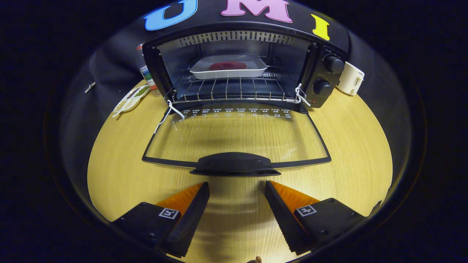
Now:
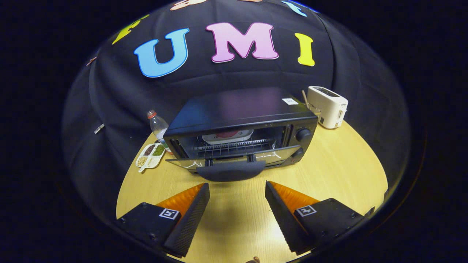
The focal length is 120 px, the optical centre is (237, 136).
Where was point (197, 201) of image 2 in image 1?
on the gripper
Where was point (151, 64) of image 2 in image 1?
out of view
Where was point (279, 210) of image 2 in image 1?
on the gripper
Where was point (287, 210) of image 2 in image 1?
on the gripper
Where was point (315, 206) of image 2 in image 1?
on the gripper
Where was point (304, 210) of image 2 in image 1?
on the gripper
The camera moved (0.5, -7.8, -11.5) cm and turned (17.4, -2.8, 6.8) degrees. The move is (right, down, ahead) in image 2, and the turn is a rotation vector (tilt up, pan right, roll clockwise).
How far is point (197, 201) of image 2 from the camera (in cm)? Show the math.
Same point in image 1: it moves with the camera, so can't triangulate
Estimated depth ≈ 9.8 cm
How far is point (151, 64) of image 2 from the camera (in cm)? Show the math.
Same point in image 1: out of view, so can't triangulate
Estimated depth ≈ 43.9 cm
